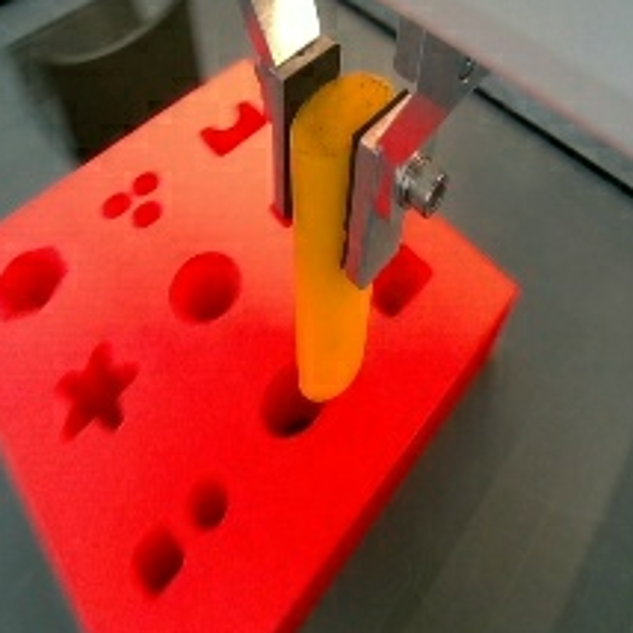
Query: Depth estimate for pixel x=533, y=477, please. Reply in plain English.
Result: The z-distance from the camera to pixel x=533, y=477 is 252 mm.
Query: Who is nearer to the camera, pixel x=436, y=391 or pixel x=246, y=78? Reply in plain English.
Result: Looking at pixel x=436, y=391 and pixel x=246, y=78, the camera sits closer to pixel x=436, y=391.
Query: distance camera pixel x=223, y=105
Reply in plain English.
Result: The distance between the lens and pixel x=223, y=105 is 310 mm.
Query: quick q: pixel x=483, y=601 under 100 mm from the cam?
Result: no
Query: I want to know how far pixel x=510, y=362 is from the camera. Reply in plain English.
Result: The camera is separated from pixel x=510, y=362 by 284 mm.
